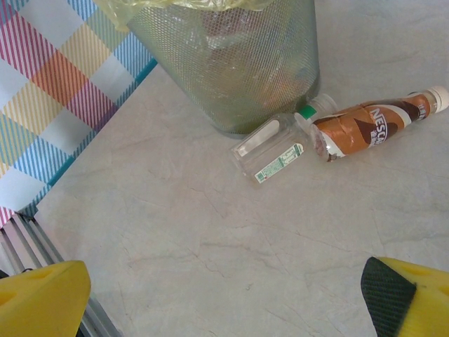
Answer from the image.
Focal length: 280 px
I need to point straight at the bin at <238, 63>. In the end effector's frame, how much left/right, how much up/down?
The in-plane displacement from the gripper axis to the bin at <238, 63> amounts to 1.8 centimeters right and 4.2 centimeters up.
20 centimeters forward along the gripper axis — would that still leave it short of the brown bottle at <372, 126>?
yes
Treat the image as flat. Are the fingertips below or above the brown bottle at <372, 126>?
The fingertips appear below the brown bottle at <372, 126> in the image.
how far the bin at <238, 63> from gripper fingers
It measures 27.5 centimeters.
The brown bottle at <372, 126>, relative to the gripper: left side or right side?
For the brown bottle at <372, 126>, it's right.
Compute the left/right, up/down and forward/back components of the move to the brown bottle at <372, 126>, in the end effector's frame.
Move the gripper 17.7 centimeters right, 2.6 centimeters down and 24.8 centimeters forward.
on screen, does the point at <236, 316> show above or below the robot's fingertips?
In the frame, the point at <236, 316> is below the robot's fingertips.
